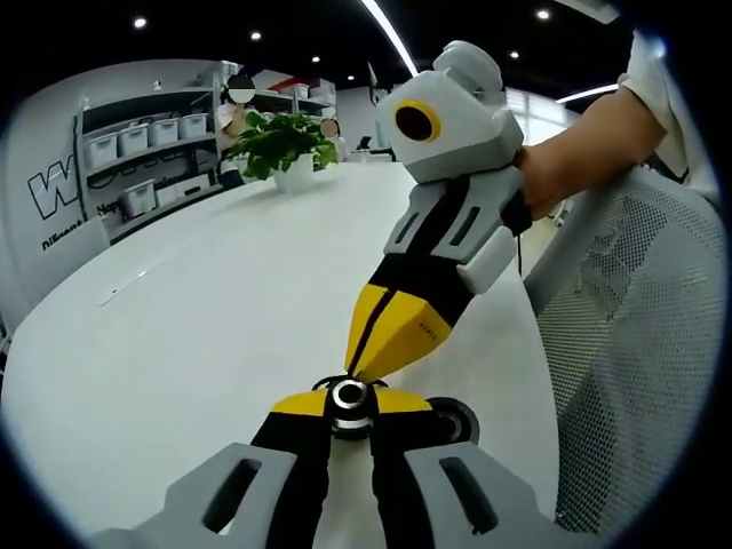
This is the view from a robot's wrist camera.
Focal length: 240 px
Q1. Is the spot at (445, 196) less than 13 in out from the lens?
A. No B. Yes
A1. B. Yes

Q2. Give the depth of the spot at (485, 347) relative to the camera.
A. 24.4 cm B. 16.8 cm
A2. B. 16.8 cm

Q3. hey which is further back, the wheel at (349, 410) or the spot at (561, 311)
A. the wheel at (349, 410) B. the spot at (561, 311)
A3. B. the spot at (561, 311)

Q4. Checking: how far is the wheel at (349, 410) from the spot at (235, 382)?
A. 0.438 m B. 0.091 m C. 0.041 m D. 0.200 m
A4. B. 0.091 m

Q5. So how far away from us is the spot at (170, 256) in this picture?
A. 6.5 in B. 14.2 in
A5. B. 14.2 in

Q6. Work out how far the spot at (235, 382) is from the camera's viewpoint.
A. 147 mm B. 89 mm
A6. A. 147 mm

